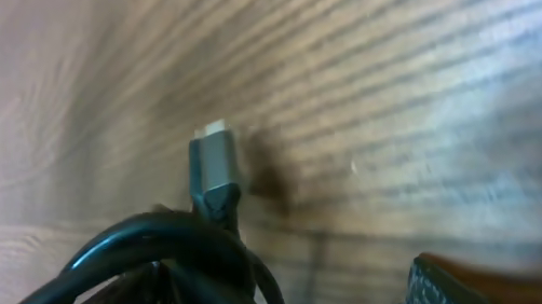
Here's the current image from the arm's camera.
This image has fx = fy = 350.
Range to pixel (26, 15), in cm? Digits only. 32.6
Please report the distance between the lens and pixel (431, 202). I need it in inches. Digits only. 3.7
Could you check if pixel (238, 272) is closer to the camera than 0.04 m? no
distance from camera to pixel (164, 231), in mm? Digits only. 91
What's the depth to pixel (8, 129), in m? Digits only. 0.365
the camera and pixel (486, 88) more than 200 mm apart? no
